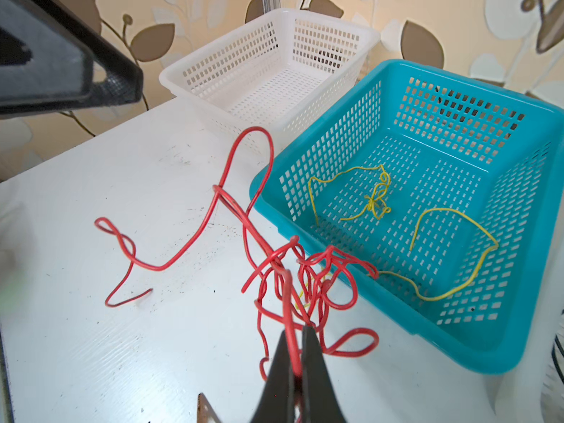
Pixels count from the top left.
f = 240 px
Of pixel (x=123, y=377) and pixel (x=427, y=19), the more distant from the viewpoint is pixel (x=427, y=19).
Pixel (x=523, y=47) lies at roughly 32.7 centimeters from the camera.
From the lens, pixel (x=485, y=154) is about 35.6 centimeters away.
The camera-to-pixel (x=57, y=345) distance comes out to 30.4 centimeters.
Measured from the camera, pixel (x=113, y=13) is 48.1 centimeters away.
